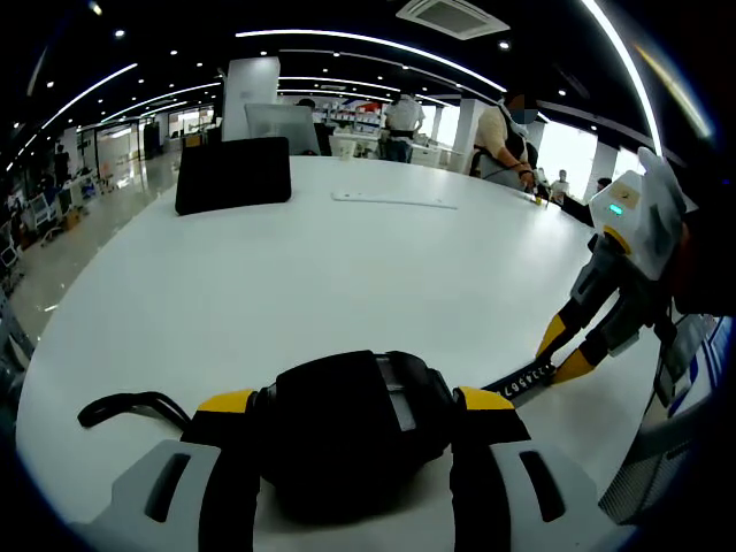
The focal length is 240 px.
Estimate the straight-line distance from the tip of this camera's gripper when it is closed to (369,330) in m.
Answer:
0.094

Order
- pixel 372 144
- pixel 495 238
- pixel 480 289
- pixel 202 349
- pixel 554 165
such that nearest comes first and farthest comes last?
1. pixel 202 349
2. pixel 480 289
3. pixel 495 238
4. pixel 372 144
5. pixel 554 165

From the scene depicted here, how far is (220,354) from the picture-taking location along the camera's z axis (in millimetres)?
161

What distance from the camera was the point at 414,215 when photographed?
0.459 meters

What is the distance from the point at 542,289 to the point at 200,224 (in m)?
0.561

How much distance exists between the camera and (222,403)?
79 millimetres

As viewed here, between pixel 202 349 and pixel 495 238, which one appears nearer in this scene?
pixel 202 349

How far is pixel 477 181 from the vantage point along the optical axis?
1.098 metres

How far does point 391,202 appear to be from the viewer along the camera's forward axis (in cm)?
50.4

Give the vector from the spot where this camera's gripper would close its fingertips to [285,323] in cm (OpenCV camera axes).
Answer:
(-7.1, -2.1, 8.5)

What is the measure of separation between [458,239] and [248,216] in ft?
1.179

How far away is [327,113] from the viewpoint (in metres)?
4.968

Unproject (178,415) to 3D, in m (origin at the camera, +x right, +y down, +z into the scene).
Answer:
(-0.112, 0.082, 0.097)

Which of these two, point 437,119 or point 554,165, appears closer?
point 554,165

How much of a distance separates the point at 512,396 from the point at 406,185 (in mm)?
638

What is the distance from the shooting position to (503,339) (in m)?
0.215

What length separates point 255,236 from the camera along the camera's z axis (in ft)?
1.035

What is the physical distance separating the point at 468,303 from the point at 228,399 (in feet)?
0.817

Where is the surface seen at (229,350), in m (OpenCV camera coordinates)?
(-0.107, 0.055, 0.167)

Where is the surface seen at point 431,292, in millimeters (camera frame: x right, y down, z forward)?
(75, 14, 264)

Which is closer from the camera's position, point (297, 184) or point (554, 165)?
point (297, 184)

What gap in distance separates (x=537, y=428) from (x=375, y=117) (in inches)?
253.86

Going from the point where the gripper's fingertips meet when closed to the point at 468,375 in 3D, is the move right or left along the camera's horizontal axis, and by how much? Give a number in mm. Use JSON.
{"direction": "right", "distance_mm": 83}

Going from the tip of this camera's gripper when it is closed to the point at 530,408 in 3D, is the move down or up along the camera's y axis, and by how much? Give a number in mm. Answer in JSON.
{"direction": "down", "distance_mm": 51}

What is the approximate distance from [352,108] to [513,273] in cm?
641.2

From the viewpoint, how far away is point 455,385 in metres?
0.170

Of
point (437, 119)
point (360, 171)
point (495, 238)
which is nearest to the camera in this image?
point (495, 238)
